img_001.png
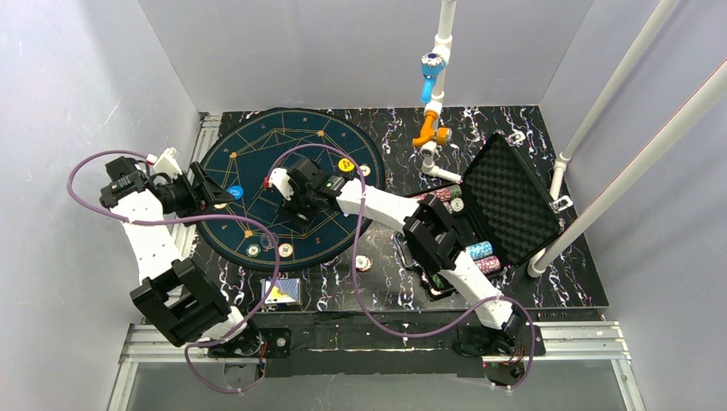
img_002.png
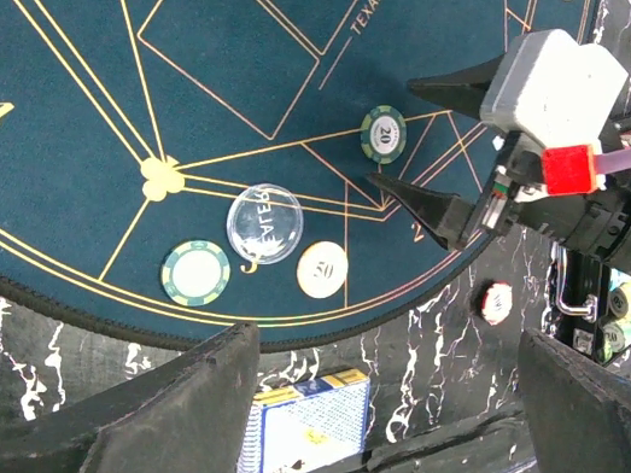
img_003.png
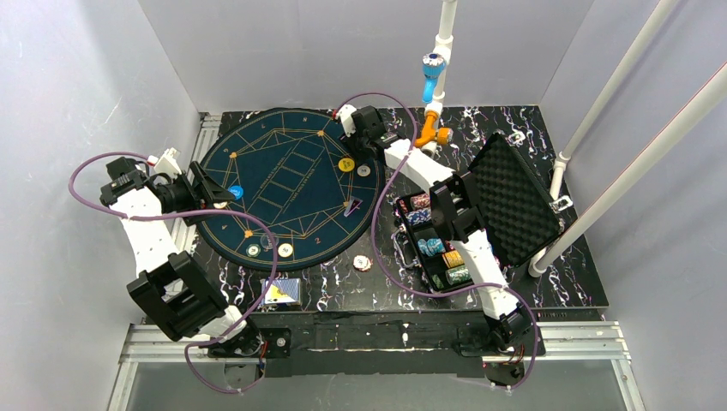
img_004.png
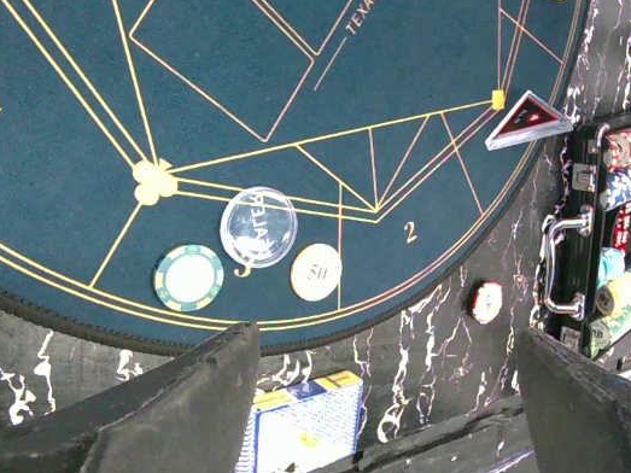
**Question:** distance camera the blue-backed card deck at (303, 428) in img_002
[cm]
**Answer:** From the lens, the blue-backed card deck at (303, 428) in img_002 is about 37.2 centimetres away.

